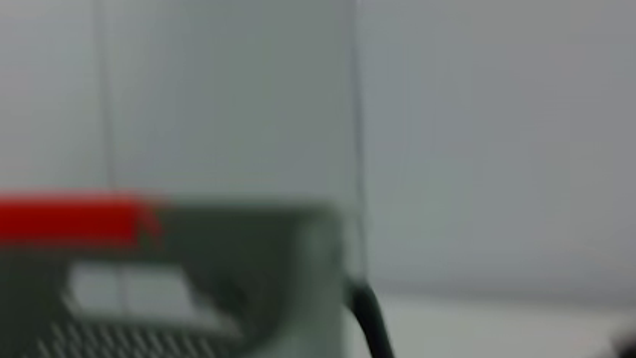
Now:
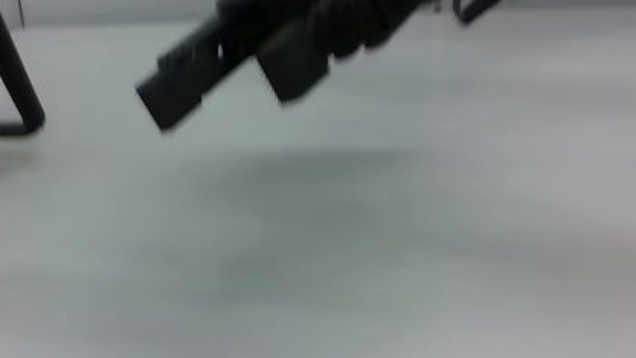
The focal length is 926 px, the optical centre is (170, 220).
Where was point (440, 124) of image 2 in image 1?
out of view
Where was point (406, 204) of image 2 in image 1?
out of view
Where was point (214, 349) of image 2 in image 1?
out of view
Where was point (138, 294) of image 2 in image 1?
out of view
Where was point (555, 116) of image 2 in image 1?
out of view
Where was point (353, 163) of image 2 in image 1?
out of view
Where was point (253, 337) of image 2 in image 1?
out of view
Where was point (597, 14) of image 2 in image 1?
out of view
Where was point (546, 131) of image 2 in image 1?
out of view
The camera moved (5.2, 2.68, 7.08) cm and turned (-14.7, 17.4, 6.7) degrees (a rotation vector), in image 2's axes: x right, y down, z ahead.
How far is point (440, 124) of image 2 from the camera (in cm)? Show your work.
In image 1: out of view, so can't triangulate
Depth ≈ 54.0 cm
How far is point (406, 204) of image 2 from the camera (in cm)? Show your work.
In image 1: out of view, so can't triangulate
Depth ≈ 44.9 cm
